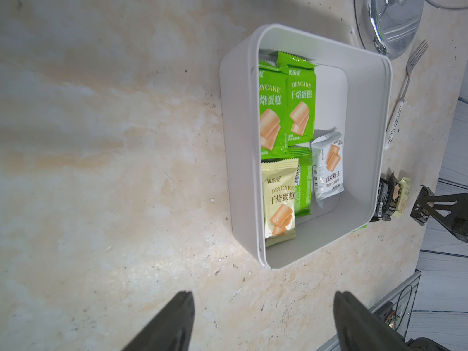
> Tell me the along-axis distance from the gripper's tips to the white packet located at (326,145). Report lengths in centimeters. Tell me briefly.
16.8 cm or so.
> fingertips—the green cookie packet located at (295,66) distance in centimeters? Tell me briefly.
The gap is 18.0 cm.
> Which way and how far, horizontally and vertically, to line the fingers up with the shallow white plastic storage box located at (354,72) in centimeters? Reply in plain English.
Needs 11.6 cm right and 9.2 cm up to point at the shallow white plastic storage box located at (354,72).
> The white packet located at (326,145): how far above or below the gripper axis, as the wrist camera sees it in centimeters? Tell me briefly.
Go 1.8 cm up.
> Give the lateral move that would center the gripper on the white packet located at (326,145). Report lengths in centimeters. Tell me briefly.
Something like 8.5 cm right.
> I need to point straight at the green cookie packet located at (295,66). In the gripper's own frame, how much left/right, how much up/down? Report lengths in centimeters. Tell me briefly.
You'd move 3.7 cm right and 9.6 cm up.
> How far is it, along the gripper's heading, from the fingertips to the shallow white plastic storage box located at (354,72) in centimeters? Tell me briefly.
I'd say 20.0 cm.
